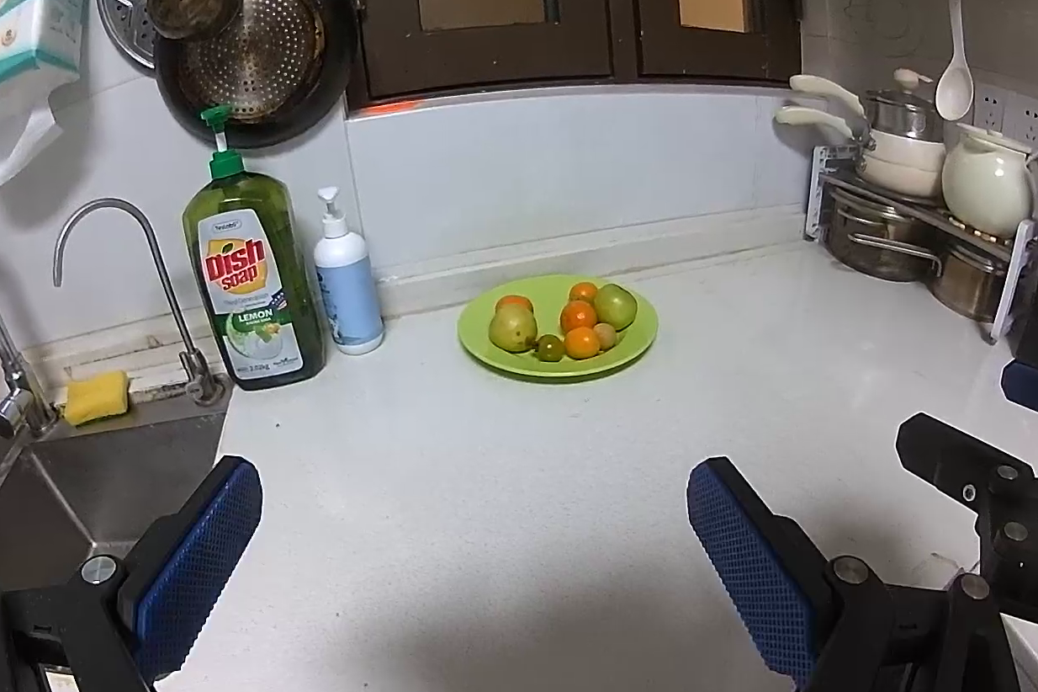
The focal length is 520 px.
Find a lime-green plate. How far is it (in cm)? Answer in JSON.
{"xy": [626, 348], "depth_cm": 50.3}
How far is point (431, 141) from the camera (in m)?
0.576
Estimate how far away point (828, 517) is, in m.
0.294
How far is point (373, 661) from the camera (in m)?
0.252
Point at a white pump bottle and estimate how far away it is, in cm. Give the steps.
Pixel: (347, 290)
Edge pixels: (317, 276), (371, 264)
Size in pixels = √((371 - 317)² + (276 - 264)²) = 55 px
True size ≈ 5.9 cm
Depth = focal length × true size / size in pixels = 520 × 5.9 / 55 = 55.8 cm
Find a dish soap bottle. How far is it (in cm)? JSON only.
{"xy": [251, 273], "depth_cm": 46.2}
